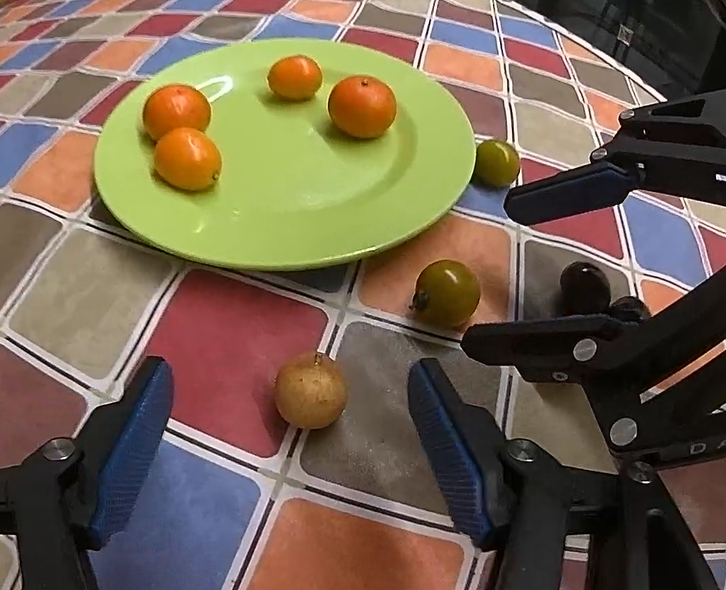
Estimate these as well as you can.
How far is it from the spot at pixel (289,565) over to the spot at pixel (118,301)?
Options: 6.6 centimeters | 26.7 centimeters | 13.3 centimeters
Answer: 13.3 centimeters
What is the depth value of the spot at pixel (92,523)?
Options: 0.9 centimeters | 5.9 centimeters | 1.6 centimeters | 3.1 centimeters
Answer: 5.9 centimeters
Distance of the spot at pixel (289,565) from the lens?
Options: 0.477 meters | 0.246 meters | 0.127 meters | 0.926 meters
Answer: 0.127 meters
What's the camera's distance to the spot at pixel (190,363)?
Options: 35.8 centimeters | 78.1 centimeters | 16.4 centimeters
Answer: 16.4 centimeters
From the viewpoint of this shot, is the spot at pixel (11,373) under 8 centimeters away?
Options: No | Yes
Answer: No
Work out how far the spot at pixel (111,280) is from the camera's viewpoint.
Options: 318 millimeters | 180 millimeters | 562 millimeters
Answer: 180 millimeters
